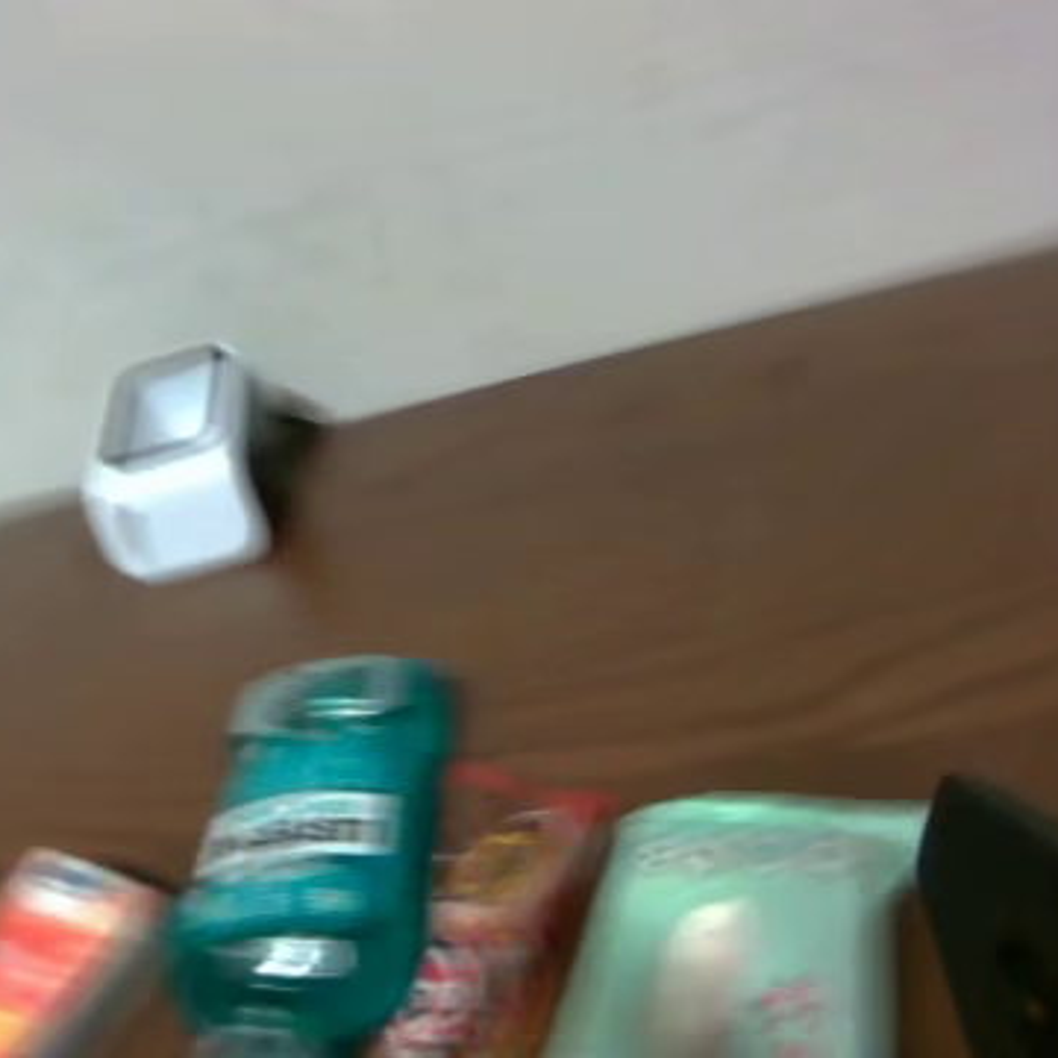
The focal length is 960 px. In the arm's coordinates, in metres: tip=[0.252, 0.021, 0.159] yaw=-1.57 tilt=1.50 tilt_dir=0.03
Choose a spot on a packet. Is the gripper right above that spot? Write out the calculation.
Packet: pixel (736, 968)
Going straight down, the gripper lands: below the image
Offset right in the image ≈ 0.027 m
Offset up in the image ≈ 0.070 m
Image right, in the arm's axes = (cos(yaw), sin(yaw)) = (cos(-1.57), sin(-1.57)) = (0.001, -1.000)
Image up, in the arm's axes = (-sin(yaw), cos(yaw)) = (1.000, 0.001)
Move = offset right * image right + offset up * image up = 0.027 * (0.001, -1.000) + 0.070 * (1.000, 0.001) = (0.070, -0.027) m
Target = tip + move = (0.252, 0.021) + (0.070, -0.027) = (0.322, -0.006) m
Distance to move = sqrt(0.070^2 + (-0.027)^2) = 0.075 m
Lined up (within 0.02 m)? 0.075 >= 0.02, so no
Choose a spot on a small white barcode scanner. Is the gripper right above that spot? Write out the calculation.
Small white barcode scanner: pixel (207, 436)
Going straight down, the gripper lands: below the image
Offset right in the image ≈ -0.152 m
Offset up in the image ≈ 0.396 m
Image right, in the arm's axes = (cos(yaw), sin(yaw)) = (cos(-1.57), sin(-1.57)) = (0.001, -1.000)
Image up, in the arm's axes = (-sin(yaw), cos(yaw)) = (1.000, 0.001)
Move = offset right * image right + offset up * image up = -0.152 * (0.001, -1.000) + 0.396 * (1.000, 0.001) = (0.396, 0.152) m
Target = tip + move = (0.252, 0.021) + (0.396, 0.152) = (0.648, 0.173) m
Distance to move = sqrt(0.396^2 + 0.152^2) = 0.424 m
Lined up (within 0.02 m)? 0.424 >= 0.02, so no
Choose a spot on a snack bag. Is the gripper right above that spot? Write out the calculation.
Snack bag: pixel (527, 833)
Going straight down, the gripper lands: below the image
Offset right in the image ≈ -0.019 m
Offset up in the image ≈ 0.134 m
Image right, in the arm's axes = (cos(yaw), sin(yaw)) = (cos(-1.57), sin(-1.57)) = (0.001, -1.000)
Image up, in the arm's axes = (-sin(yaw), cos(yaw)) = (1.000, 0.001)
Move = offset right * image right + offset up * image up = -0.019 * (0.001, -1.000) + 0.134 * (1.000, 0.001) = (0.134, 0.019) m
Target = tip + move = (0.252, 0.021) + (0.134, 0.019) = (0.386, 0.040) m
Distance to move = sqrt(0.134^2 + 0.019^2) = 0.135 m
Lined up (within 0.02 m)? 0.135 >= 0.02, so no
